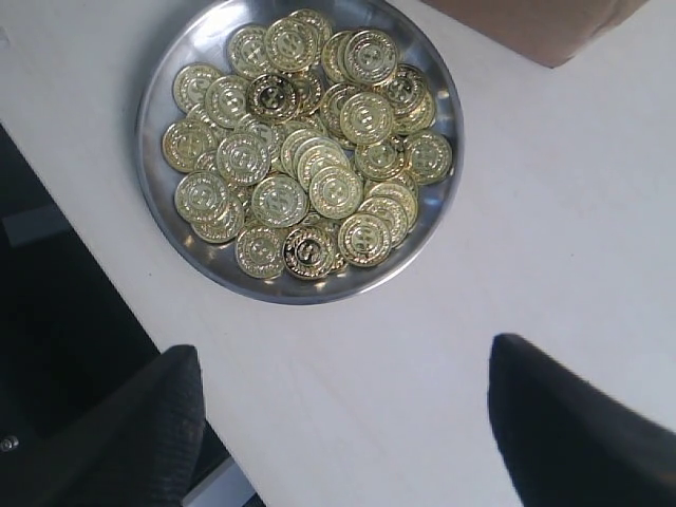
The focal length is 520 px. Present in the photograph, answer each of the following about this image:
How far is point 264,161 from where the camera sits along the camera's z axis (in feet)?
1.069

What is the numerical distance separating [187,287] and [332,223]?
99mm

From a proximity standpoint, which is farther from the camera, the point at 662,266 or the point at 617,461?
the point at 662,266

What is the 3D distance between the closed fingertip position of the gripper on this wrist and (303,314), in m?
0.209

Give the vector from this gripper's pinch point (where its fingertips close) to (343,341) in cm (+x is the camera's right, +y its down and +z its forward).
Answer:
(0.3, 3.5, 20.7)

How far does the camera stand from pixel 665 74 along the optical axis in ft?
1.112

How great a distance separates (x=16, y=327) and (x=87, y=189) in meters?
0.100

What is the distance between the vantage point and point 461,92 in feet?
1.105

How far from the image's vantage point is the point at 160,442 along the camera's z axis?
0.095m

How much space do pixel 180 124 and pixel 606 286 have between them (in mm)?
288

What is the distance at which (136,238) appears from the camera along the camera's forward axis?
0.328 meters

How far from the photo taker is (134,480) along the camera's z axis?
0.085m

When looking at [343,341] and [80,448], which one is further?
[343,341]

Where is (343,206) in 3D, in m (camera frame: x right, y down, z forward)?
(0.004, -0.017, 0.326)

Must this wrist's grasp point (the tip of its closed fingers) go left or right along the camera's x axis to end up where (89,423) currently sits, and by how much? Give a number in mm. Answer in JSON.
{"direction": "left", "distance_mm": 42}

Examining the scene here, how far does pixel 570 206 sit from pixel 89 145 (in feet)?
1.008

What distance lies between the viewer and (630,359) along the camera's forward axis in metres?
0.330

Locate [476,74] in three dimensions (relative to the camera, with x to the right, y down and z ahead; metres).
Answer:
(0.090, -0.102, 0.337)

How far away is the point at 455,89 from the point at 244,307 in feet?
0.624

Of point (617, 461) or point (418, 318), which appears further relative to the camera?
point (418, 318)

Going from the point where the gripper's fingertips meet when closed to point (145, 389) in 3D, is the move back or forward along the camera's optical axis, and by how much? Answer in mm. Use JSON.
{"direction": "back", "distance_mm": 25}

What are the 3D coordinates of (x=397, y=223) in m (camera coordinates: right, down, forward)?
(0.038, -0.006, 0.324)

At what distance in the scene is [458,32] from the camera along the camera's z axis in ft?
1.111

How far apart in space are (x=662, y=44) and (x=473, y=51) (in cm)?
12.3

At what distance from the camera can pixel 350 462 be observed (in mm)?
324
